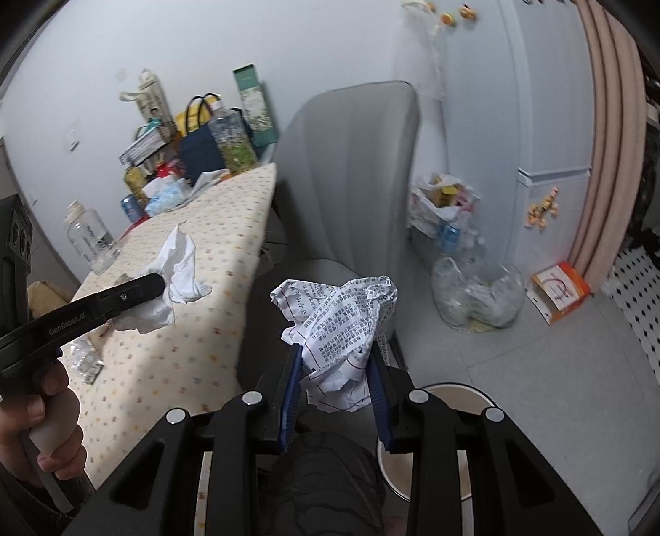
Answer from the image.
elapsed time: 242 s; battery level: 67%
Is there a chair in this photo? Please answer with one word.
Yes
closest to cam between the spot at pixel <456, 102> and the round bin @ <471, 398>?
The round bin @ <471, 398>.
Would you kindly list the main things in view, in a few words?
Grippers, crumpled paper, tissue, table, chair, bottles, bags, bin, fridge, curtain
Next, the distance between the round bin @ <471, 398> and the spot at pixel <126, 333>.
About 600 mm.
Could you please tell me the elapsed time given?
242 s
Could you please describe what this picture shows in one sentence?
A gripper holds a crumpled sheet of printed paper above a round bin in a room with a cluttered table, a grey chair and a fridge, while a second gripper on the left holds a crumpled white tissue.
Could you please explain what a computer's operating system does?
It manages the computer's hardware and lets other programs run on it.
